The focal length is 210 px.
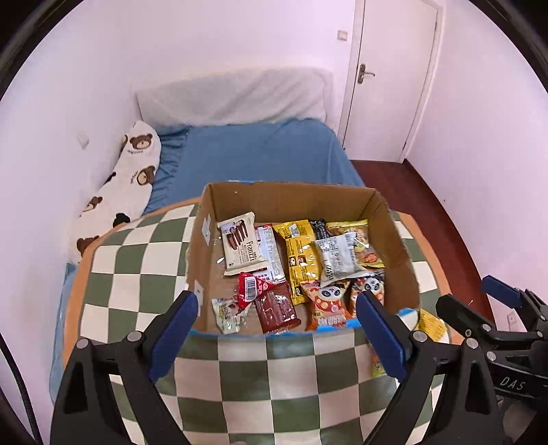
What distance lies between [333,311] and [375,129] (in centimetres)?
195.3

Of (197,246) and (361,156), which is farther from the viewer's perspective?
(361,156)

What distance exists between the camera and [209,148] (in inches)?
48.31

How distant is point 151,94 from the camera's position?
3.771 ft

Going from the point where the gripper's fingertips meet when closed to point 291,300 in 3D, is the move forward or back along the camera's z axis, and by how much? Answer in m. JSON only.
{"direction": "forward", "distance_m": 0.206}

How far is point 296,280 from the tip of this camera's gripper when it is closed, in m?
0.224

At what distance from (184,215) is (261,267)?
0.231m

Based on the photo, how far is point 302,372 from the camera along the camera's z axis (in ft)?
0.936

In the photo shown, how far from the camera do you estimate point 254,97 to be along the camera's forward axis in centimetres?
131.3

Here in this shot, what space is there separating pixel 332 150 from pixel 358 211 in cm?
93.4

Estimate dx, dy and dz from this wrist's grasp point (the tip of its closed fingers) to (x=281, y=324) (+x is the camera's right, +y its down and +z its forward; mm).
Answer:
(11, 109, 179)

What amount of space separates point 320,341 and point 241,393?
0.159 metres

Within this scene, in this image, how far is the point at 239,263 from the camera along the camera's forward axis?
13.54 inches

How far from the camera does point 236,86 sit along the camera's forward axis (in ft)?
4.062

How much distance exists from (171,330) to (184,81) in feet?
5.511

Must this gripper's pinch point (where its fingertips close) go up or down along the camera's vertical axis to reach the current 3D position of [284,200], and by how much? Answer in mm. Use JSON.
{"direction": "up", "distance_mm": 95}

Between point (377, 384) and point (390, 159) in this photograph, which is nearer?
point (377, 384)

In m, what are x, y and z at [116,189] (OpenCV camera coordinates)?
(-0.872, -0.239, 0.904)

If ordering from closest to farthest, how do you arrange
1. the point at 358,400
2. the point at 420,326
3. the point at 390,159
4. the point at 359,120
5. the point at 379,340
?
the point at 379,340 → the point at 358,400 → the point at 420,326 → the point at 359,120 → the point at 390,159

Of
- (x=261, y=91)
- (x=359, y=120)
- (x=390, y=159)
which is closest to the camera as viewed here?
(x=261, y=91)

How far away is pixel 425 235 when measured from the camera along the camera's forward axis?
1.387 meters

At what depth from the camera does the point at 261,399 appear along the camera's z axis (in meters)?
0.258

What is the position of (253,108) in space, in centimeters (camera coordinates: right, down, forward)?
(-15.8, -93.1, 137.8)

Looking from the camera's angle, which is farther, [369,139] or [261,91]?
[369,139]

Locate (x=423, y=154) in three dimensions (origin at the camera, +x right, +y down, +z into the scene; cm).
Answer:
(150.9, -79.4, 163.4)

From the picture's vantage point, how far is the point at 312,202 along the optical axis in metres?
0.398

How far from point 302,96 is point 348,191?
1.347 meters
